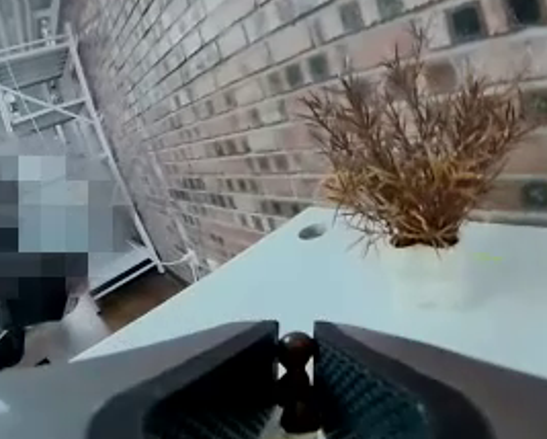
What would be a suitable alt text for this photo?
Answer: A gripper holds a dark brown, rounded object above a white tabletop with a spiky brown plant by a brick wall.
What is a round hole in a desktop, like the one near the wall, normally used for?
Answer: Passing cables through
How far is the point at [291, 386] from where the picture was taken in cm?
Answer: 11.0 centimetres
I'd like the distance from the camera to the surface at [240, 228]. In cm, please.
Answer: 103.2 centimetres
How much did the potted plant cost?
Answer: Can't tell from the photo
